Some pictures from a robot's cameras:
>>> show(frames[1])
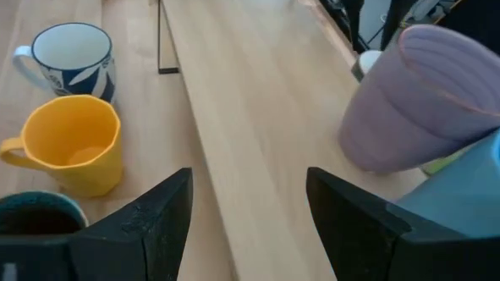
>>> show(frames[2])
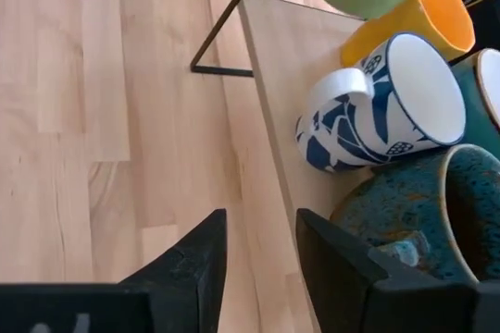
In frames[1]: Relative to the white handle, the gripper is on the right.
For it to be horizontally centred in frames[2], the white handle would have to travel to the left.
